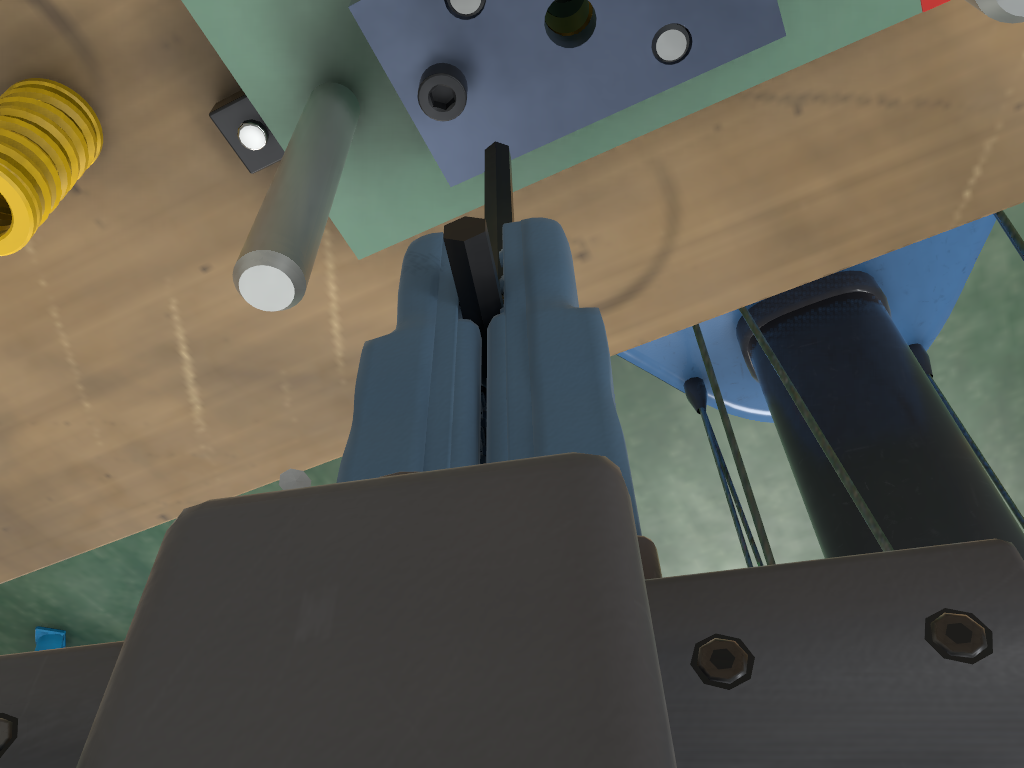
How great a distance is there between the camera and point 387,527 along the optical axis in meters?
0.054

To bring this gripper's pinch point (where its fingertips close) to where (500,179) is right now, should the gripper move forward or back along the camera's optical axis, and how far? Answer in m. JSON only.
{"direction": "forward", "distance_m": 0.040}

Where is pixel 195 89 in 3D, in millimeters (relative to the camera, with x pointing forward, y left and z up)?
(289, 106, 98)

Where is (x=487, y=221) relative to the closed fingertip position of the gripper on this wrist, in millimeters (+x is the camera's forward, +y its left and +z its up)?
(28, 2, 18)

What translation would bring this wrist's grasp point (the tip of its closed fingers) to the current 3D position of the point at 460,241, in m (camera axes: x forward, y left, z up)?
(-0.037, 0.004, 0.003)

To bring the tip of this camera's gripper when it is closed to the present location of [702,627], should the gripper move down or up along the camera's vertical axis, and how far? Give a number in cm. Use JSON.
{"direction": "down", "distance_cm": 3.6}

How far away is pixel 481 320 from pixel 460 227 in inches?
0.57

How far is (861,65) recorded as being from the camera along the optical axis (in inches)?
11.29

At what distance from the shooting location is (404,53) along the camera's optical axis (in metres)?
0.229

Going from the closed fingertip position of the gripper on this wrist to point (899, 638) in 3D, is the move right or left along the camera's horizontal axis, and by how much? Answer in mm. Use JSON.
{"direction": "right", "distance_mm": 33}

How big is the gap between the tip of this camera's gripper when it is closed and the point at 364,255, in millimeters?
154

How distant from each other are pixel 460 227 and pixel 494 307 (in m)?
0.013

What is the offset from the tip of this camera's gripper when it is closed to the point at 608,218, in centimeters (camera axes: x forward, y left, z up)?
(16.4, -3.9, 4.5)

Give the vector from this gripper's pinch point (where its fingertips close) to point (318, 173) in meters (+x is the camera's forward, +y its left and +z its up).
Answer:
(0.062, 0.046, 0.037)

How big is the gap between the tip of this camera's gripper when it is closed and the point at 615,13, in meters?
0.107

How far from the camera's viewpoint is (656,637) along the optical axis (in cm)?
7.0

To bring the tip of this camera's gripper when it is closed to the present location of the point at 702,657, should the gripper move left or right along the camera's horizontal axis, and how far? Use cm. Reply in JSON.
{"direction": "right", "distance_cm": 1.8}

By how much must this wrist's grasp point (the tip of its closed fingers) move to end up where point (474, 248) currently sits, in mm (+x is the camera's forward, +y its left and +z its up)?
(-35, 2, 2)

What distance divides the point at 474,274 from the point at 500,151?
0.306 ft

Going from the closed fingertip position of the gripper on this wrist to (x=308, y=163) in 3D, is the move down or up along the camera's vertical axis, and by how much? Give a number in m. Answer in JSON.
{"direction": "up", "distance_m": 0.039}
